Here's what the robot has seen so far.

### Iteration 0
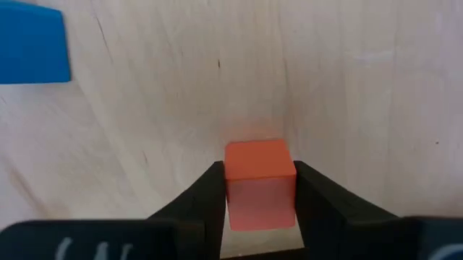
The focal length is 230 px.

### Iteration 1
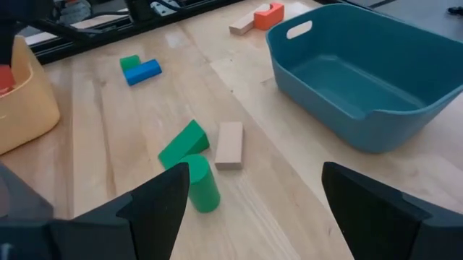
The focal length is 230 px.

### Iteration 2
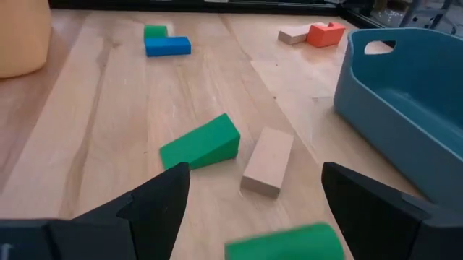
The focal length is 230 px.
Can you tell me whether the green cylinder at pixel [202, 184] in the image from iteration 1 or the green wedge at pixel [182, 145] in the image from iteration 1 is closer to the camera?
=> green cylinder
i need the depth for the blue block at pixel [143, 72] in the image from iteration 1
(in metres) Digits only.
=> 0.388
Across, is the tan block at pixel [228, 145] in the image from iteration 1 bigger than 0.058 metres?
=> No.
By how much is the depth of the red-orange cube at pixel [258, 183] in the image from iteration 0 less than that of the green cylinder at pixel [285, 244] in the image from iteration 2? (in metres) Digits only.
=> 0.038
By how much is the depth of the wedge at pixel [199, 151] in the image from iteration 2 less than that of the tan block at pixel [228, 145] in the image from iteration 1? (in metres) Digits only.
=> 0.086
